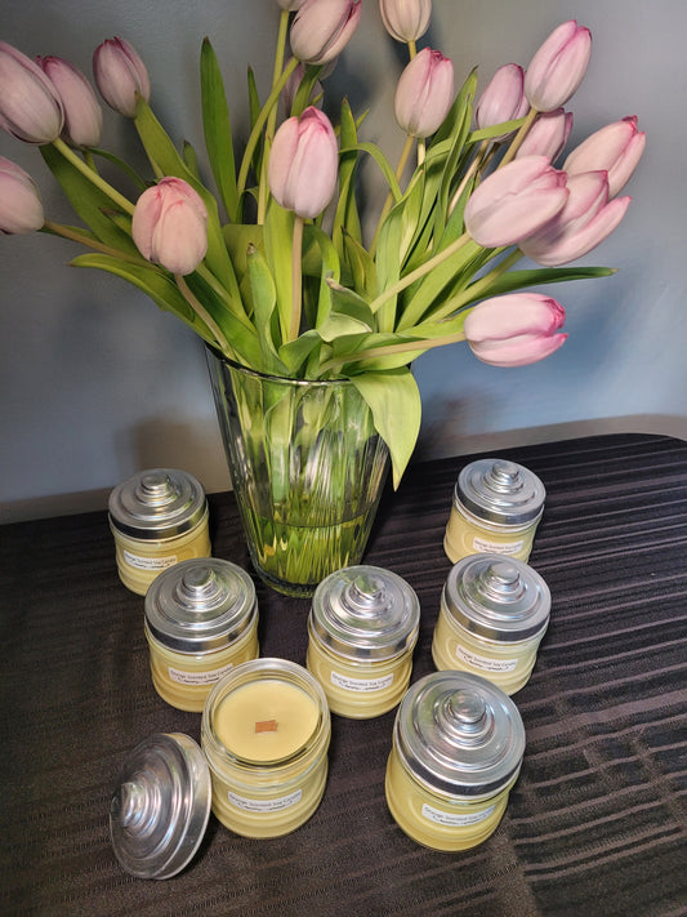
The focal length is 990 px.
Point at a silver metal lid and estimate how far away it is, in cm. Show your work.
Location: (160, 806)
Opposite edges: (145, 877), (175, 733)
Apparent size = √((175 − 145)² + (877 − 733)²) = 147 px
Real size ≈ 7.6 cm
Depth = focal length × real size / apparent size = 990 × 7.6 / 147 = 51.2 cm
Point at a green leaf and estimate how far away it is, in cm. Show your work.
Location: (218, 130)
Opposite edges: (205, 39), (232, 222)
Apparent size = √((232 − 205)² + (222 − 39)²) = 185 px
Real size ≈ 10.4 cm
Depth = focal length × real size / apparent size = 990 × 10.4 / 185 = 55.7 cm
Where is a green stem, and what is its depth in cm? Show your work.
Location: (275, 110)
Opposite edges: (259, 223), (285, 9)
Apparent size = √((285 − 259)² + (223 − 9)²) = 216 px
Real size ≈ 11.8 cm
Depth = focal length × real size / apparent size = 990 × 11.8 / 216 = 54.1 cm
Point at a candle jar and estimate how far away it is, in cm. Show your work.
Location: (453, 760)
Opposite edges: (438, 849), (467, 672)
Apparent size = √((467 − 438)² + (849 − 672)²) = 179 px
Real size ≈ 9.4 cm
Depth = focal length × real size / apparent size = 990 × 9.4 / 179 = 52.0 cm
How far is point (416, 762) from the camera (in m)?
0.511
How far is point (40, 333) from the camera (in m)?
0.670
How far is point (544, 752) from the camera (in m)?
0.585
